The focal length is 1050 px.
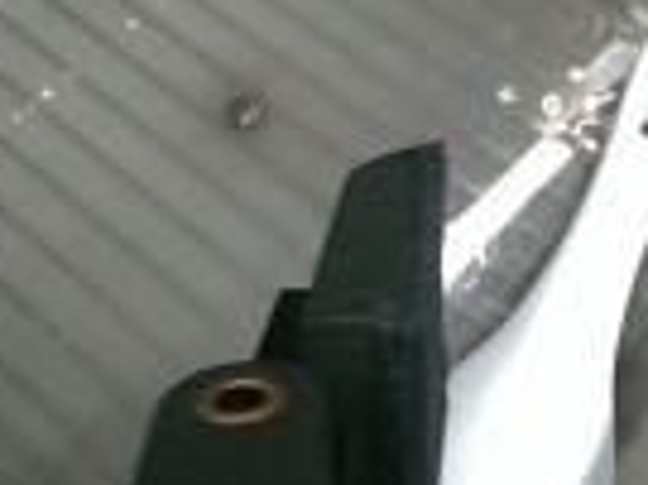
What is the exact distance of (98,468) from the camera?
19.3 centimetres

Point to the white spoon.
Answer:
(554, 386)

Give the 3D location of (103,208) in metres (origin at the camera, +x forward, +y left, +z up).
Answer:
(0.216, 0.043, 0.007)

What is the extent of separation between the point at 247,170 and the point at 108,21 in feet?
0.169

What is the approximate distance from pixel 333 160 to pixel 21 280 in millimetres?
64

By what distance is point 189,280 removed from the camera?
0.679 ft

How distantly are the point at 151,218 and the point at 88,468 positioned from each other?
0.161 feet

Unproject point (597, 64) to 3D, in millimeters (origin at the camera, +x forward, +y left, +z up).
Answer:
(217, -59, 38)

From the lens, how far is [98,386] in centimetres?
20.0

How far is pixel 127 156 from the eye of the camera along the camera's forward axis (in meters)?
0.221

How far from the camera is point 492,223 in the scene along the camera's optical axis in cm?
20.4

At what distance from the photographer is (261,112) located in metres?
0.222

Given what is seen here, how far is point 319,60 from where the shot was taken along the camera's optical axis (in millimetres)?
226

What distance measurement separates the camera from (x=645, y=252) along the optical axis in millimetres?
196

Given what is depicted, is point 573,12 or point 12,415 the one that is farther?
point 573,12

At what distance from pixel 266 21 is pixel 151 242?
0.186ft

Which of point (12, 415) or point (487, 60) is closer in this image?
point (12, 415)
